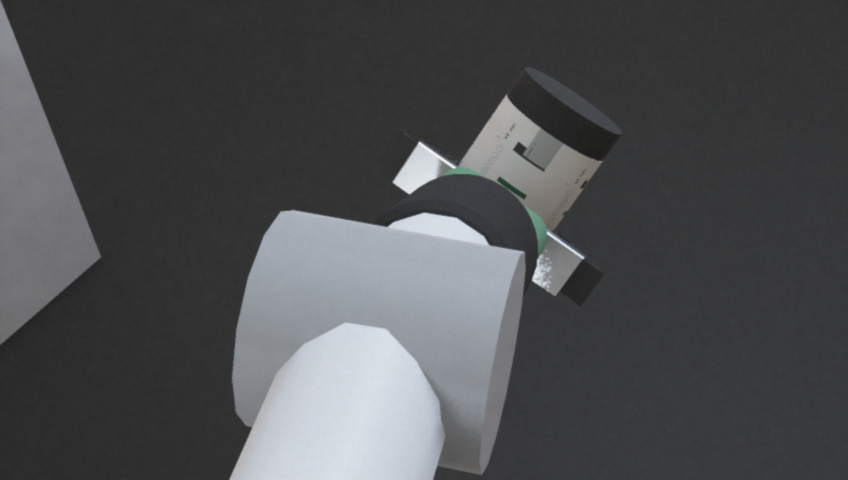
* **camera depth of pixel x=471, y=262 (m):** 0.4
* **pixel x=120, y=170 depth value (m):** 1.8
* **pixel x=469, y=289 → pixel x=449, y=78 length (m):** 1.6
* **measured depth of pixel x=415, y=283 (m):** 0.4
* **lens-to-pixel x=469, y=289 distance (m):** 0.4
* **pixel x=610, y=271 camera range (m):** 1.7
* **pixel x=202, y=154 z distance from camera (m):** 1.8
